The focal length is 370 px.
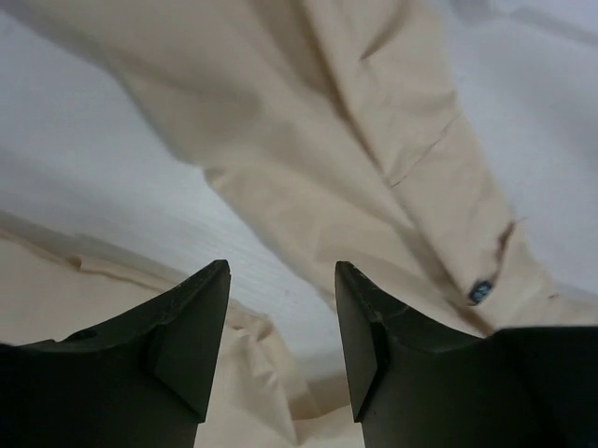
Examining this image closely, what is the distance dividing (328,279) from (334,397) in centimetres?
10.5

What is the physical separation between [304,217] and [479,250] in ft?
0.487

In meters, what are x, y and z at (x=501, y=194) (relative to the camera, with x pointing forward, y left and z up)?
(0.317, -0.174, 0.030)

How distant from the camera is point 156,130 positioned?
0.210m

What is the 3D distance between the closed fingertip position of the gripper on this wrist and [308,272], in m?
0.126

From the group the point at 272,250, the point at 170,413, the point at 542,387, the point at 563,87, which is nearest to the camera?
the point at 542,387

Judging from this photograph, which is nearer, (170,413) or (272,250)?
(170,413)

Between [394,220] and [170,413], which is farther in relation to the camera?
[394,220]

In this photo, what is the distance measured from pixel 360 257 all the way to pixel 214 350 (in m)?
0.184

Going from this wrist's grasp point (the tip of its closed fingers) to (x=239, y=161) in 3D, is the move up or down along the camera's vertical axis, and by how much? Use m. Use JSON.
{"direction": "up", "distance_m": 0.059}

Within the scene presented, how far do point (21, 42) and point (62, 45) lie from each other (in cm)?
1.7

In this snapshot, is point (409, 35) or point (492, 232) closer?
point (409, 35)

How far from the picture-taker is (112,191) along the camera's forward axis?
20.7cm

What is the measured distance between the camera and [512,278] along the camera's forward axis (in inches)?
12.37

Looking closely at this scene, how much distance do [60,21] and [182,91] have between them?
6.5 centimetres

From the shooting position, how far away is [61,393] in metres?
0.049

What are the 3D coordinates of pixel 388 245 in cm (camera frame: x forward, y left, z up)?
(29.6, -7.0, -1.3)

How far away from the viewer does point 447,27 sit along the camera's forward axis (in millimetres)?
280

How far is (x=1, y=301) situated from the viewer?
195mm

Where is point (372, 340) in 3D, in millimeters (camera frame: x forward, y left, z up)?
(83, -16, -25)

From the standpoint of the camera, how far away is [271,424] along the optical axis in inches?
10.73

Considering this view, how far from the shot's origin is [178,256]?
0.757 feet

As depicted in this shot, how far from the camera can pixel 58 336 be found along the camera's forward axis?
0.210 m

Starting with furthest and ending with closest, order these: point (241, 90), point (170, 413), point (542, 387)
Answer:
1. point (241, 90)
2. point (170, 413)
3. point (542, 387)

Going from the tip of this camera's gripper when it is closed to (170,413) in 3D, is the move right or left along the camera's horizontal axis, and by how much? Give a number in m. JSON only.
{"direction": "left", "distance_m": 0.023}

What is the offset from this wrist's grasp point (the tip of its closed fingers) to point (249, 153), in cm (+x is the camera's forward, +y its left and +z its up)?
(8.1, 2.7, 6.4)

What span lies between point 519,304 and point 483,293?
0.188ft
